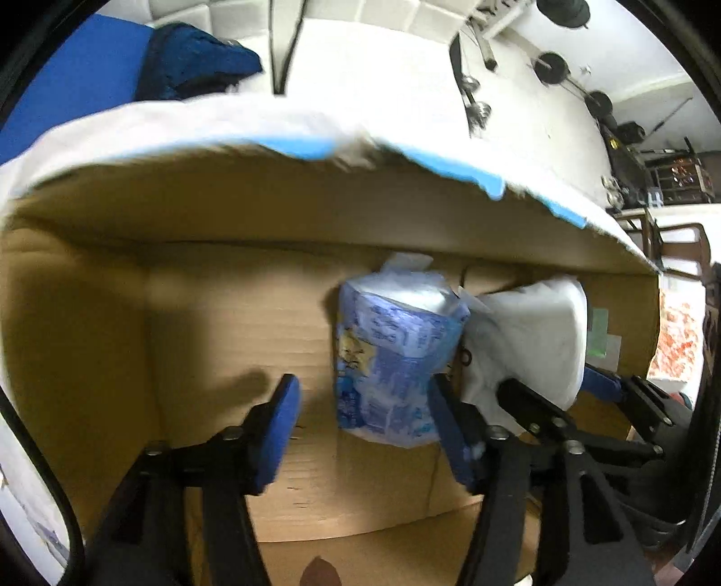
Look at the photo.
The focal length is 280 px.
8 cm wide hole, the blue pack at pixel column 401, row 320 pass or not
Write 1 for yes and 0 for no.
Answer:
1
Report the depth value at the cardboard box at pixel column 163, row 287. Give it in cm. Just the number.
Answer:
12.8
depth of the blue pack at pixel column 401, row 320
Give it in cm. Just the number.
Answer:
12.4
